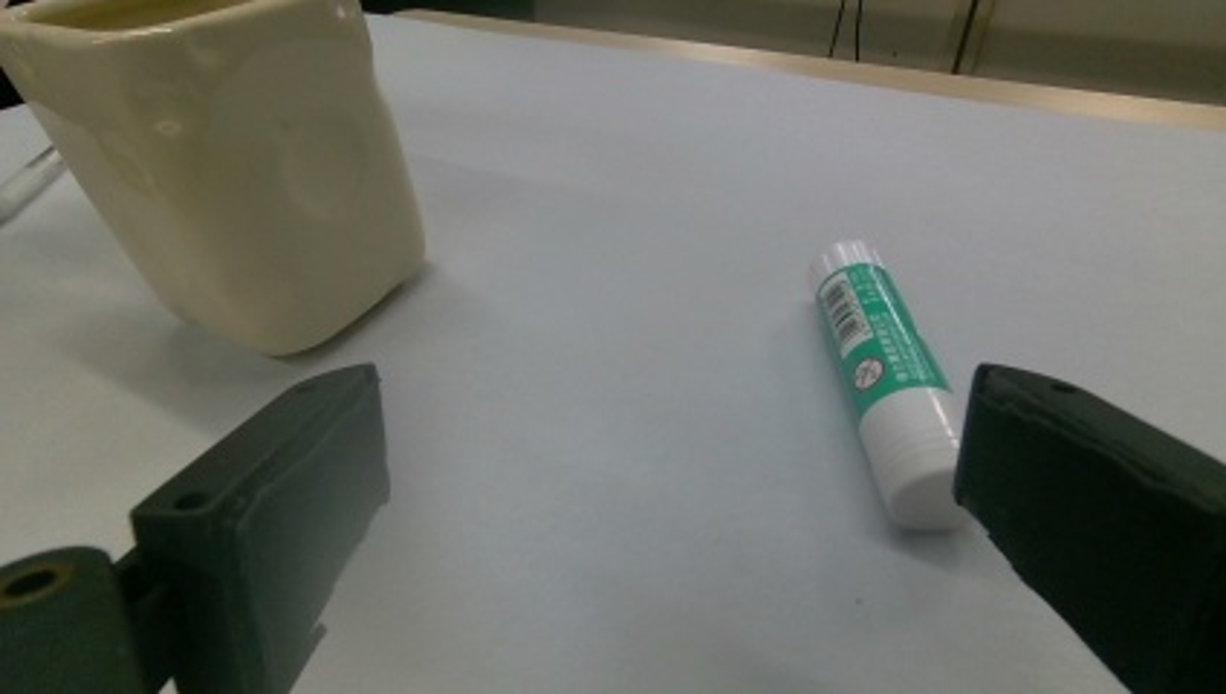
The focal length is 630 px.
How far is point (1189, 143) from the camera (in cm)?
29.5
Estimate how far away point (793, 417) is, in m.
0.19
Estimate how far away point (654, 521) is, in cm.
16.3
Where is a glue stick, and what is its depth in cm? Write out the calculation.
Pixel: (909, 414)
Opposite edges: (851, 400), (942, 371)
Size in the image = √((942 - 851)² + (400 - 371)²) = 96 px
Real size ≈ 2.4 cm
Depth = focal length · real size / size in the image = 630 · 2.4 / 96 = 15.8 cm
